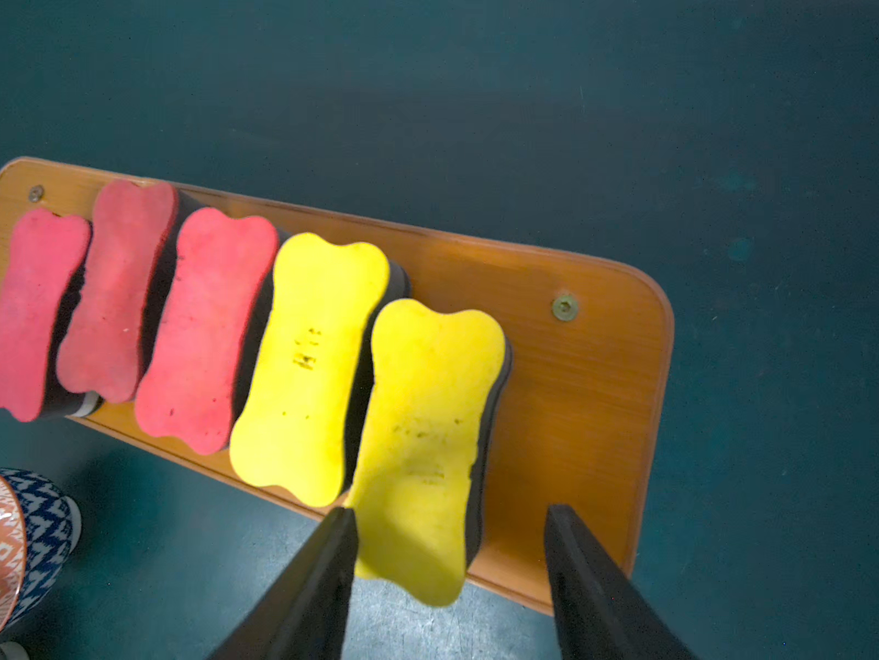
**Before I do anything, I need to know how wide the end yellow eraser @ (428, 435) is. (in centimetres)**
Around 3.3 centimetres.

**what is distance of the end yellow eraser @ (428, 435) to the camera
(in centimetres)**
Around 9.6 centimetres.

